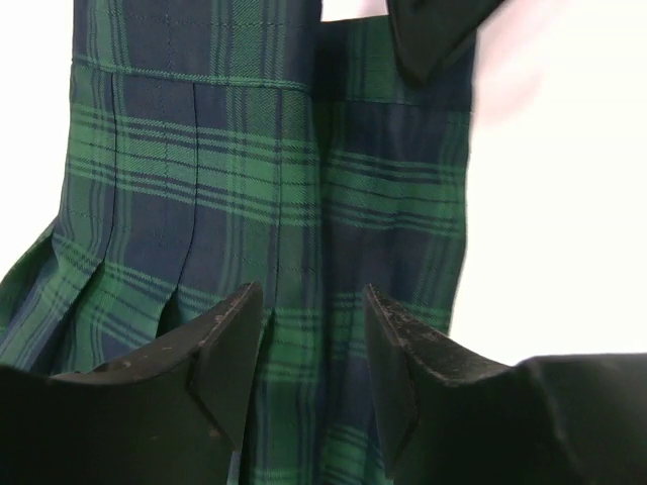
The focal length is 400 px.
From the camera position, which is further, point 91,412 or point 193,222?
point 193,222

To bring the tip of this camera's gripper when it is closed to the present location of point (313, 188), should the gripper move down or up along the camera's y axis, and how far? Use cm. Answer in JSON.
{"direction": "up", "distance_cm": 4.5}

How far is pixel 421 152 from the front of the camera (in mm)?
206

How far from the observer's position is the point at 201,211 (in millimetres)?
207

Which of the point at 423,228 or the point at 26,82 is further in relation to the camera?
the point at 26,82

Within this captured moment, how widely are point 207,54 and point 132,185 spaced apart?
3.30 inches

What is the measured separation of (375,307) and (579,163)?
0.16 metres

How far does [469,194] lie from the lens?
0.22 metres

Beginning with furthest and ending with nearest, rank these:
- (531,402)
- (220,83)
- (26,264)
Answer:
1. (26,264)
2. (220,83)
3. (531,402)

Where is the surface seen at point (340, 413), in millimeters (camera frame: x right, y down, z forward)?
(8, 92, 219)

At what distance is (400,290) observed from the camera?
0.22 meters

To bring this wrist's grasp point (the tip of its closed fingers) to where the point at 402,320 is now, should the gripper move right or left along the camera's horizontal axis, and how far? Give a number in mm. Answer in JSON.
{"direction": "right", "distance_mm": 26}

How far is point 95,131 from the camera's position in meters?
0.21

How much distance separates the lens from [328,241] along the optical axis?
8.52 inches

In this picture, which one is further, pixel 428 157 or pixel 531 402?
pixel 428 157

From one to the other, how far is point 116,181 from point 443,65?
0.18 m

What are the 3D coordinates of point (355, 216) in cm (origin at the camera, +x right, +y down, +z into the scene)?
(1.6, -1.7, 21.4)

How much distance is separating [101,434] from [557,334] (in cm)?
22.9

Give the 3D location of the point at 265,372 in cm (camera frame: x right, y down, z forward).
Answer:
(-3.0, 6.0, 19.1)

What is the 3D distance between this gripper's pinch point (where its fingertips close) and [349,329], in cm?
7.5

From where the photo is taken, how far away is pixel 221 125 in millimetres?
189

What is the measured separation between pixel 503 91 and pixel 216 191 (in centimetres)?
16.2

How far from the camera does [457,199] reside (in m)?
0.21

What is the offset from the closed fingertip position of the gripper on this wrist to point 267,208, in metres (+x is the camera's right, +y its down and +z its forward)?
(-0.022, -0.035, 0.040)

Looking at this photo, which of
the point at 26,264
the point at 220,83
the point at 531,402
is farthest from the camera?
the point at 26,264

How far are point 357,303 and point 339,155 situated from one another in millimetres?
82

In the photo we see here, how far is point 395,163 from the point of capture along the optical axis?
0.21 meters
